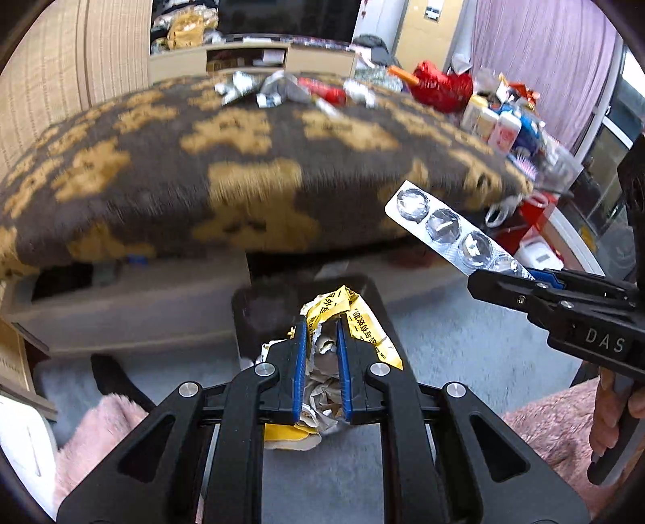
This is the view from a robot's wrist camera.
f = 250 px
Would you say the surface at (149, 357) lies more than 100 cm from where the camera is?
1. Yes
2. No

2

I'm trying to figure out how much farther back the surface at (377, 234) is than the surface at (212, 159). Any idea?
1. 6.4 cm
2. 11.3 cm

2

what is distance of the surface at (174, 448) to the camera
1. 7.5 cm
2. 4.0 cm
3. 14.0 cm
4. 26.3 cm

2

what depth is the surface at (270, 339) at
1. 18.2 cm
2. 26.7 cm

2

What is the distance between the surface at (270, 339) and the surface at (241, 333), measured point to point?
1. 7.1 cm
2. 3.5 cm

2

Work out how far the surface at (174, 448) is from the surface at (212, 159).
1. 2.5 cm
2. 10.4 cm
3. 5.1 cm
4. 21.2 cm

4

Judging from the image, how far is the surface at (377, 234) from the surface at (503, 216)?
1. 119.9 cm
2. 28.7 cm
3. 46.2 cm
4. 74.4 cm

3

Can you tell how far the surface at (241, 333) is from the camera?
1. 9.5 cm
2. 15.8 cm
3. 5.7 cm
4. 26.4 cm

4

